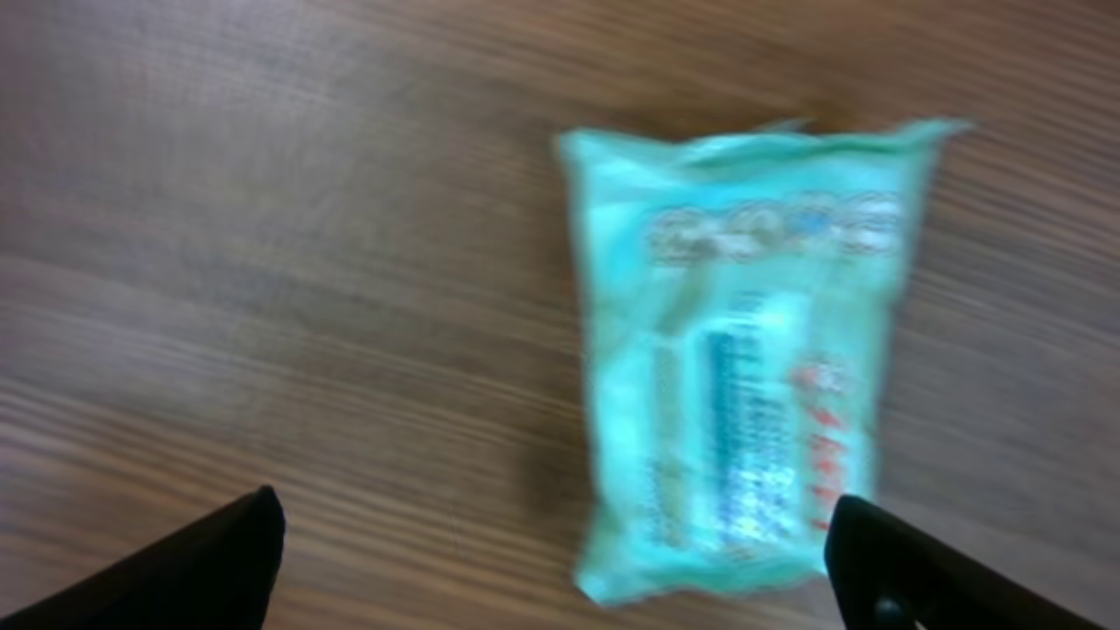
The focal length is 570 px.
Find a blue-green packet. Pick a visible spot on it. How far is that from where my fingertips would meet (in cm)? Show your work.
Where the fingertips would meet: pixel (553, 521), depth: about 9.5 cm
Blue-green packet: pixel (744, 233), depth: about 14.4 cm
Forward = object depth - fingertip depth = 14.4 - 9.5 = 4.9 cm
Right of the fingertips: about 4.8 cm
Down from the fingertips: about -5.5 cm
Total distance = sqrt(forward^2 + right^2 + down^2) = sqrt(4.9^2 + 4.8^2 + (-5.5)^2) = 8.8 cm
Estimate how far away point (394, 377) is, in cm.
16.7
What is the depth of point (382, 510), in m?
0.18
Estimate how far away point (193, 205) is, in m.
0.16
